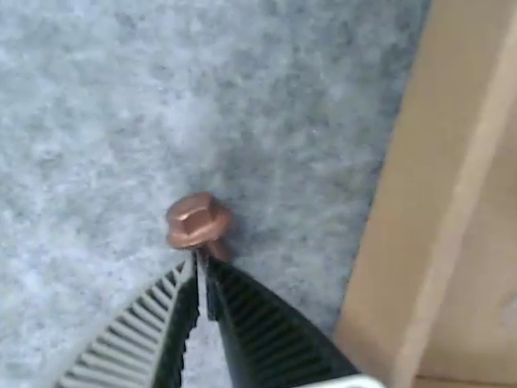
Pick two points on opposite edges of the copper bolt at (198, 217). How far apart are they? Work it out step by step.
True size ≈ 1.5 cm
Endpoints: (196, 248), (200, 192)
Size in the image = √((200 − 196)² + (248 − 192)²) = 56 px
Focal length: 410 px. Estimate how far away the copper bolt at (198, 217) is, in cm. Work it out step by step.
Depth = focal length × true size / size in the image = 410 × 1.5 / 56 = 11.0 cm
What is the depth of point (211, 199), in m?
0.11
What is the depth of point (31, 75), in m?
0.11
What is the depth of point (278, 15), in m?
0.11
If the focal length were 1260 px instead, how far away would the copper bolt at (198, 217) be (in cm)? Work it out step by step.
Depth = focal length × true size / size in the image = 1260 × 1.5 / 56 = 33.8 cm
